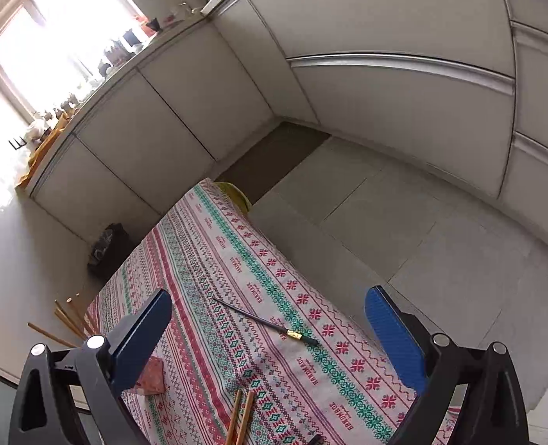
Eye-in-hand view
At what distance from the camera does the spot at pixel [299, 247] appear?
~76.2 cm.
At what distance from the camera does the black chopstick located at [265, 322] appear?
~30.1 cm.
At what distance from the camera does the spot at pixel [406, 304] appear?
~49.8 cm.
At what distance from the camera does the spot at pixel [346, 260] appear?
~65.5 cm.
At what distance from the camera does the spot at pixel [361, 226] appear?
~69.1 cm.
At what distance from the camera does the spot at pixel [163, 177] appear?
~107.9 cm.
How far is the spot at pixel [77, 197] from me, looking through this camera?
~86.8 cm.
